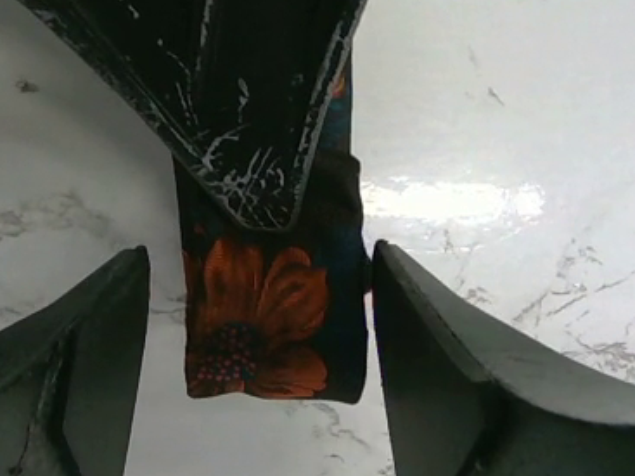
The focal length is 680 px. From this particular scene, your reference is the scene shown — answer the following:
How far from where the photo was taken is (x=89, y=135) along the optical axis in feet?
0.507

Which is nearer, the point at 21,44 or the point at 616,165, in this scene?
the point at 21,44

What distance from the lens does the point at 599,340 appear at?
0.194 m

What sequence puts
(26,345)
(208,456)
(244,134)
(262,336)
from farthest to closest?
(208,456)
(262,336)
(244,134)
(26,345)

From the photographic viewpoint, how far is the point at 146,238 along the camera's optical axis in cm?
16.5

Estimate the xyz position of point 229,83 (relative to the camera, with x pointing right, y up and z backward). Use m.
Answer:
(-0.015, 0.026, -0.114)

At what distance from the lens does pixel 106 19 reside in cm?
10.3

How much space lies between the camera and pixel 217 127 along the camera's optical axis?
0.120m

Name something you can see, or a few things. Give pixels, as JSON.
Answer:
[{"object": "tie", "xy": [274, 322]}]

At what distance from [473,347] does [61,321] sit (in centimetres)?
5.9

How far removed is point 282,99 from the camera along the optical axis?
118 millimetres

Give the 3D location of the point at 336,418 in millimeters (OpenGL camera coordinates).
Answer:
(5, -48, -189)

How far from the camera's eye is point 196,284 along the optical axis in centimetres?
14.2

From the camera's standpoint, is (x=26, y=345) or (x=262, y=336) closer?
(x=26, y=345)

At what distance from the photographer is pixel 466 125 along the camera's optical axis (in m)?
0.168

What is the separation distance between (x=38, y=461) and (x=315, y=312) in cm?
7.2

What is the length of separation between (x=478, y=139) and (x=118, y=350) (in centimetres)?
10.0
